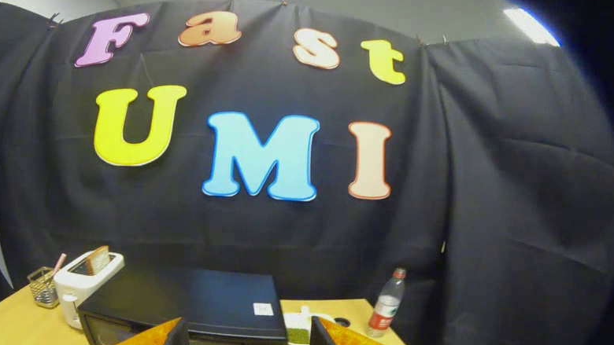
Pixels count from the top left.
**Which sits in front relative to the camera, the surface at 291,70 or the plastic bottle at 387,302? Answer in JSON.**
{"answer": "plastic bottle at 387,302"}

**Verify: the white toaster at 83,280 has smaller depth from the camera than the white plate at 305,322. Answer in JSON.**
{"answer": true}

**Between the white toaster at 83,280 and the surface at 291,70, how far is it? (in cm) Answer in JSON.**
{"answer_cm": 93.5}

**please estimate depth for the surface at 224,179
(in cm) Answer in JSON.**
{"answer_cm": 74.8}

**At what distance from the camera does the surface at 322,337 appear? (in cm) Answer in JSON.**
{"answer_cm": 10.5}

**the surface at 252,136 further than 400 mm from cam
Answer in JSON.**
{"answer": true}

